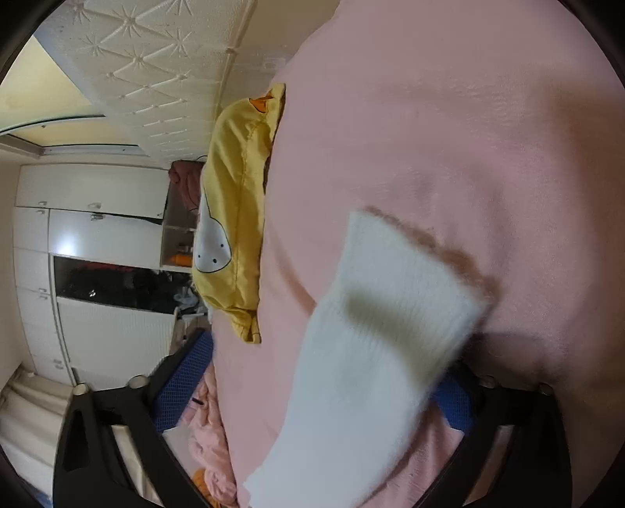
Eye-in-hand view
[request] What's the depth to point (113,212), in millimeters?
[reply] Approximately 1133 millimeters
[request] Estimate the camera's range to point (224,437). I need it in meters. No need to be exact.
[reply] Approximately 0.81 meters
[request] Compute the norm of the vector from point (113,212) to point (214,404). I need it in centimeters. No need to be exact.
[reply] Approximately 131 centimeters
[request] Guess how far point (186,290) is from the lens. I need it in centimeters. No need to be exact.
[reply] Approximately 155 centimeters
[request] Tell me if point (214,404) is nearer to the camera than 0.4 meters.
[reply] Nope
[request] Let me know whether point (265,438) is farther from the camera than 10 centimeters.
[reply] Yep
